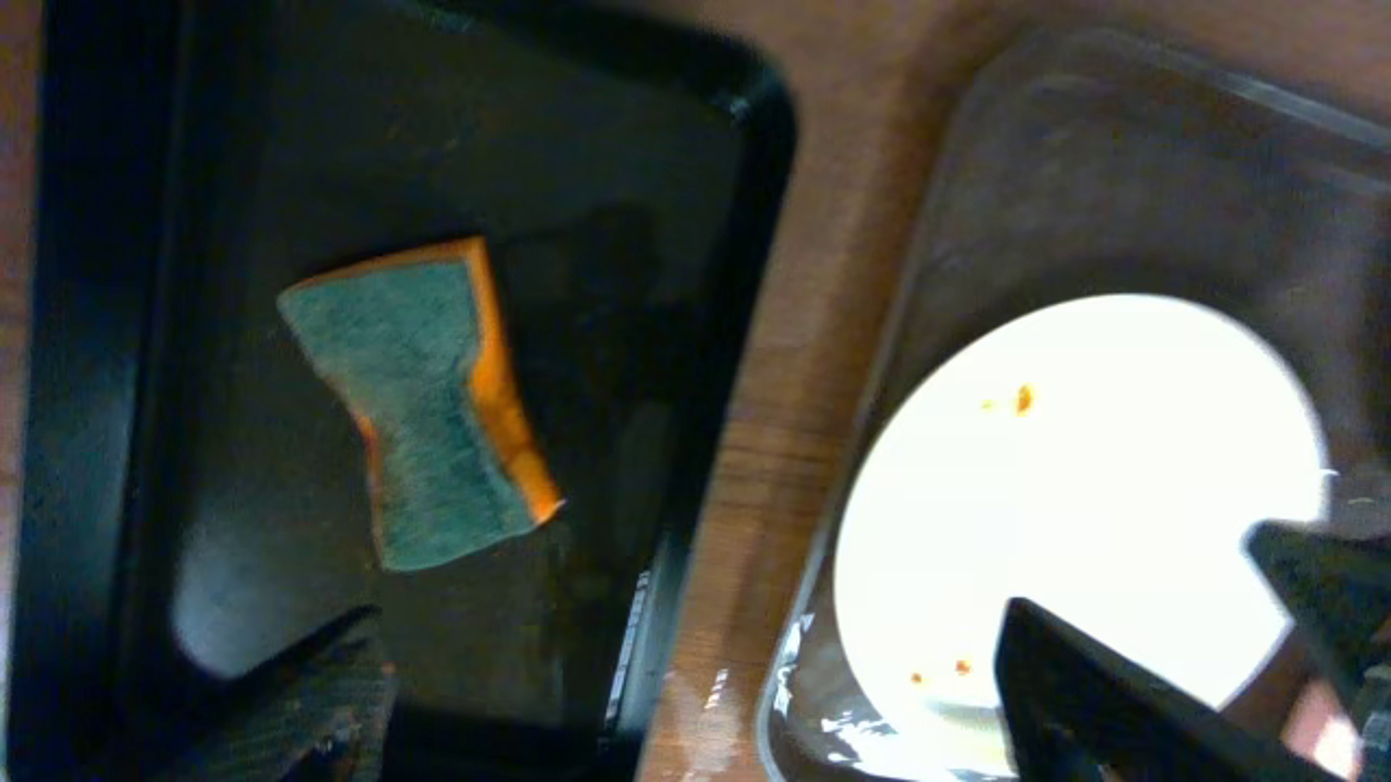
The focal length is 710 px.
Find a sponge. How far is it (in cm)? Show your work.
Location: (394, 318)
Endpoints: (376, 260), (468, 552)
Apparent size = √((468 - 376)² + (552 - 260)²) = 306 px
Physical size ≈ 9.2 cm
Distance = focal length · physical size / apparent size = 710 · 9.2 / 306 = 21.3 cm
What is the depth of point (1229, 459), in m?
0.275
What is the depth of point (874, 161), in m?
0.239
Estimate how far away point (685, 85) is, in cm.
22.3
